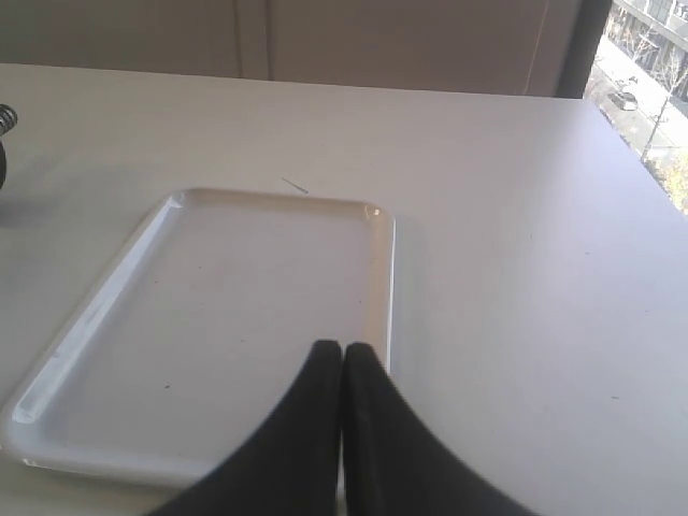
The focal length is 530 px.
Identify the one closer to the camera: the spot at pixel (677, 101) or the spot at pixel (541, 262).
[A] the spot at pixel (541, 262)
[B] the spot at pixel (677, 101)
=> [A]
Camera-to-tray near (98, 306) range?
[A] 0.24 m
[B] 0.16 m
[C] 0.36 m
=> [C]
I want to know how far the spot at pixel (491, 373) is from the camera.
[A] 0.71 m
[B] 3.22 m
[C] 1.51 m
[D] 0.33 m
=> [D]
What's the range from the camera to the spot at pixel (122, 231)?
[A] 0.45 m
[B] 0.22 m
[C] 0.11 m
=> [A]
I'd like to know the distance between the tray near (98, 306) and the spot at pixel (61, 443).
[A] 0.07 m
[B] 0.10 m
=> [B]
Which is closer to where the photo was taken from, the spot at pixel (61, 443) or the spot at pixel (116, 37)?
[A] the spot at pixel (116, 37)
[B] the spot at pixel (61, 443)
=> [B]
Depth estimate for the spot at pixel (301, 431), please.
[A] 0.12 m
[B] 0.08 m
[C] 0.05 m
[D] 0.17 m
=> [B]
